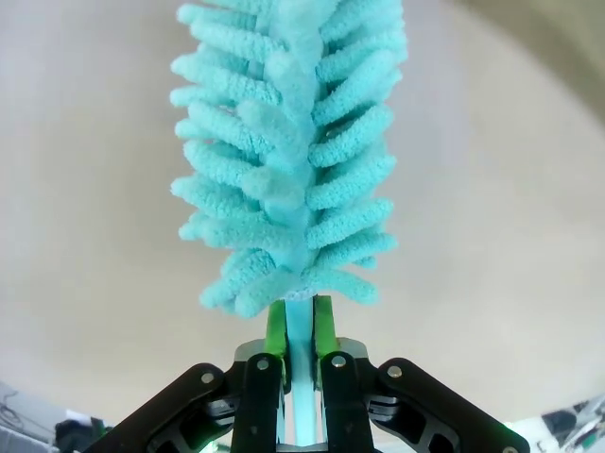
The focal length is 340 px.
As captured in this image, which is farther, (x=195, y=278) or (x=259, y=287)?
(x=195, y=278)

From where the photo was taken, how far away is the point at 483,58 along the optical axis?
176 mm

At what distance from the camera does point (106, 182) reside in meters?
0.170

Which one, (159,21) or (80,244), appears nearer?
(159,21)

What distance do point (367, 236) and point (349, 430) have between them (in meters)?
0.066

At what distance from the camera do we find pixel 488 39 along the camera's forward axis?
0.171m

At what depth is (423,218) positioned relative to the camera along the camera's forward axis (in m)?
0.220

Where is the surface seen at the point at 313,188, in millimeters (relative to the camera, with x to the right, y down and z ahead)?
(6, -14, 108)

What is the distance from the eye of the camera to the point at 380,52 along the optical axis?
0.093 meters

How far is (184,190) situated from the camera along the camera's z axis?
10.7cm

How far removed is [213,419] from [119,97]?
156 millimetres

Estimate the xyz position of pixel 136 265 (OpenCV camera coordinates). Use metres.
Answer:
(-0.098, 0.020, 0.196)

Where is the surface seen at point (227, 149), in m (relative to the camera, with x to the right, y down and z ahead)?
(-0.021, -0.027, 0.105)

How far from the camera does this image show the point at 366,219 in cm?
11.1

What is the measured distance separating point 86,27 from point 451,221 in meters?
0.257

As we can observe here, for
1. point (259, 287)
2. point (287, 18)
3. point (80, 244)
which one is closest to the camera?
point (287, 18)

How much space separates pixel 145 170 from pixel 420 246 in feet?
0.604

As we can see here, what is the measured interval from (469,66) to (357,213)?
0.487ft

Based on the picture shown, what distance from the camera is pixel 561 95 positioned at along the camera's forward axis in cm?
19.7

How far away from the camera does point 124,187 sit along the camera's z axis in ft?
0.570

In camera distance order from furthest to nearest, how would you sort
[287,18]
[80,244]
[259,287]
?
[80,244]
[259,287]
[287,18]

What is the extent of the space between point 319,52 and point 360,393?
99 mm

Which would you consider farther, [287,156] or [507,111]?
[507,111]
